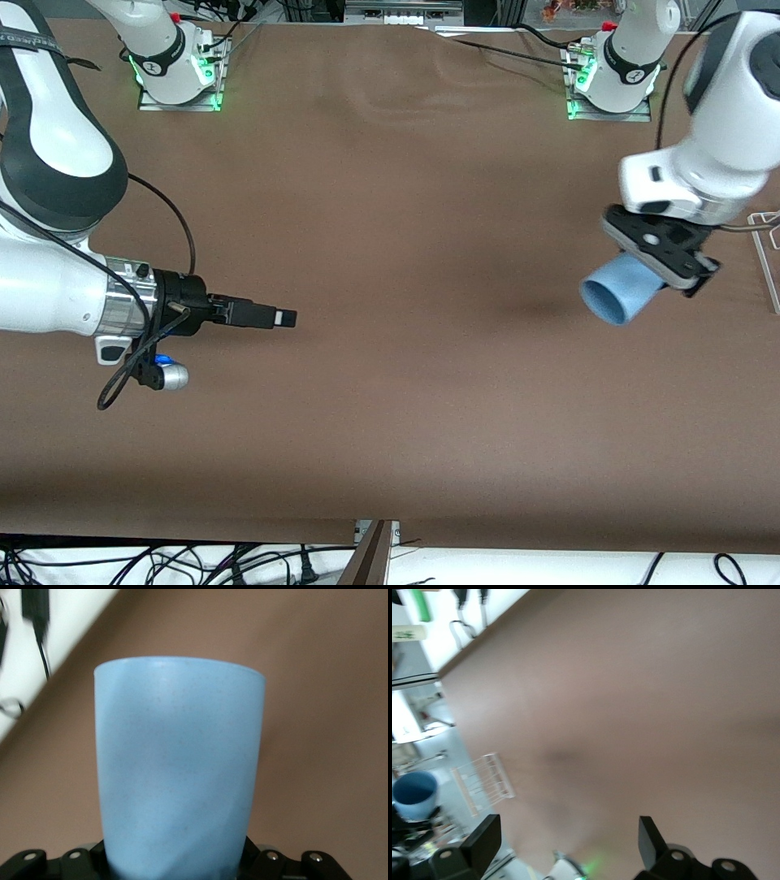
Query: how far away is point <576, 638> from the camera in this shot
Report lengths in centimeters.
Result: 53.4
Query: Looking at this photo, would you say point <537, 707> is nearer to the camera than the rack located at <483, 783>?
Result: yes
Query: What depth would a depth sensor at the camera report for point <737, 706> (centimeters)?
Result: 37.0
